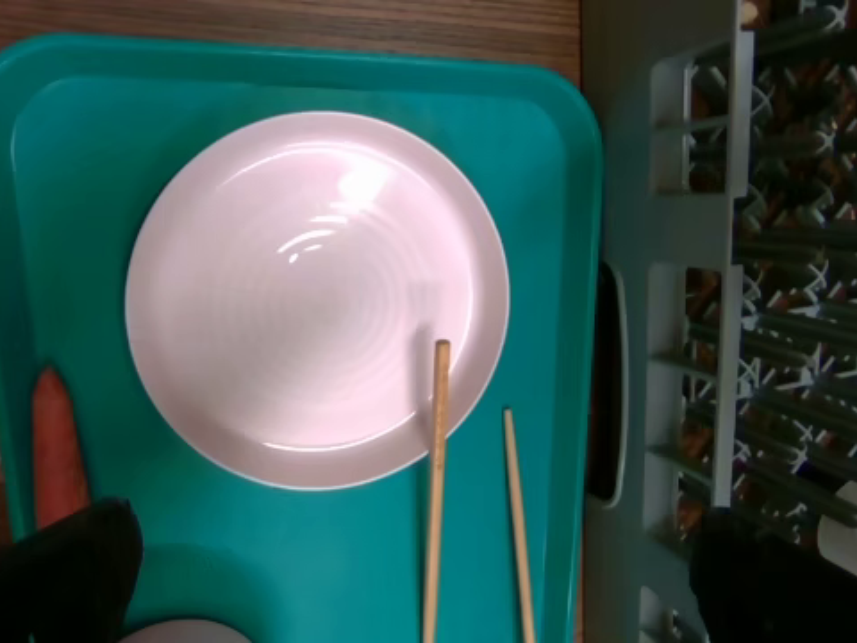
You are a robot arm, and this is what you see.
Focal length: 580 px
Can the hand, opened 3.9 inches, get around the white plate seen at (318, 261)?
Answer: no
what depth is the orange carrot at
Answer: about 10.4 inches
